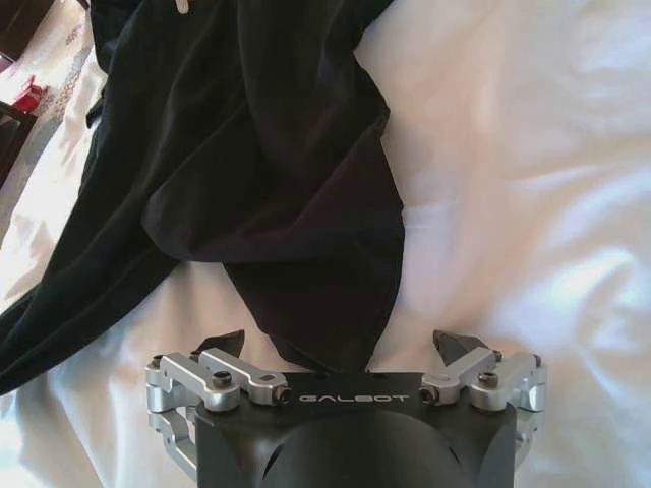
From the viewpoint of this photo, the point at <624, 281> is 6.4 inches away.
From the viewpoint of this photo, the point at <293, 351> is 8.7 inches away.
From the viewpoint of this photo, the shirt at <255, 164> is 11.1 inches away.
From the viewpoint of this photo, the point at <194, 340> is 10.2 inches away.
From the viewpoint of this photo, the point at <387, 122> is 10.4 inches away.
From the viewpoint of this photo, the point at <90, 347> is 12.5 inches away.
